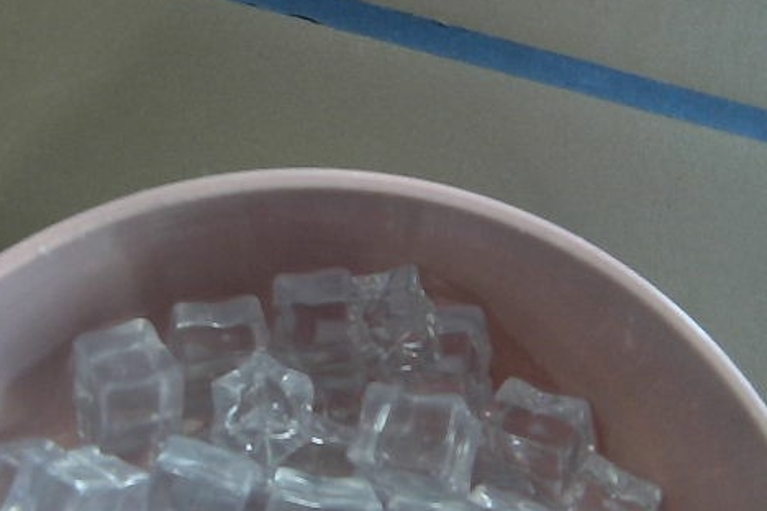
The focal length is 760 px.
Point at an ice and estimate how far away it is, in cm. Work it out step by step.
Location: (127, 372)
Opposite edges: (128, 321), (128, 456)
Size in pixels = 456 - 321 = 135 px
Real size ≈ 3.2 cm
Distance = focal length × real size / size in pixels = 760 × 3.2 / 135 = 18.0 cm
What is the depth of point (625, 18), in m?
0.24
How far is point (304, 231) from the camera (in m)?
0.16
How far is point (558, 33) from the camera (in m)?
0.23
